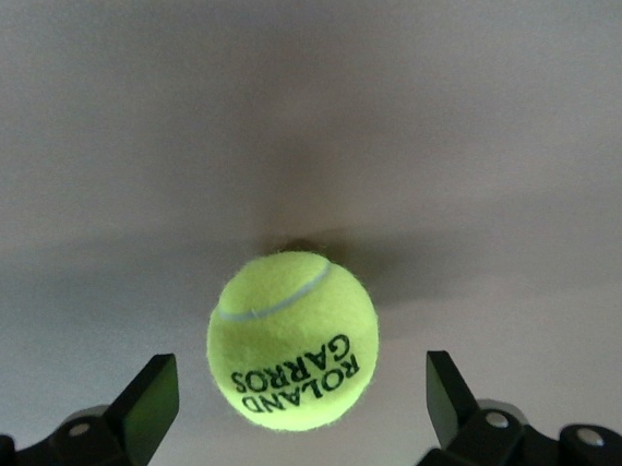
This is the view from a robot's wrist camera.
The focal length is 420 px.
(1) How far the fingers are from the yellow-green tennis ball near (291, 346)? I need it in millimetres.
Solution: 34 mm
